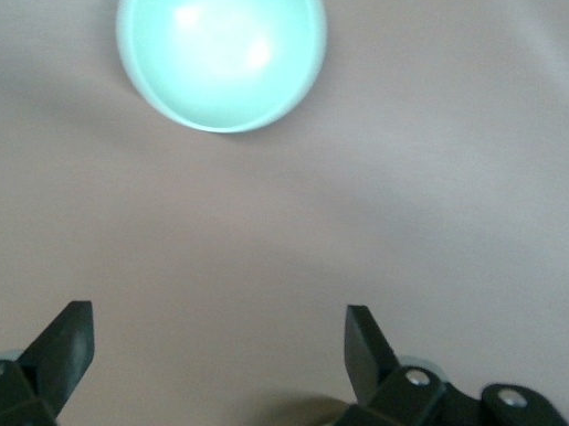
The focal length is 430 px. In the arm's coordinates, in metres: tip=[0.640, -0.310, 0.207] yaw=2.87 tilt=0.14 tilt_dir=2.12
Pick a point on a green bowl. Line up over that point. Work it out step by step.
Green bowl: pixel (222, 23)
Spot straight below the gripper: (210, 194)
Error right in the image ≈ 0.014 m
Error up in the image ≈ 0.140 m
Image right, in the arm's axes = (cos(yaw), sin(yaw)) = (cos(2.87), sin(2.87)) = (-0.963, 0.268)
Image up, in the arm's axes = (-sin(yaw), cos(yaw)) = (-0.268, -0.963)
Move = error right × image right + error up × image up = 0.014 × (-0.963, 0.268) + 0.140 × (-0.268, -0.963) = (-0.051, -0.131) m
Target = tip + move = (0.640, -0.310) + (-0.051, -0.131) = (0.589, -0.441) m
Distance to move = √((-0.051)² + (-0.131)²) = 0.141 m
Lined up already (within 0.02 m)? 0.141 ≥ 0.02, so no
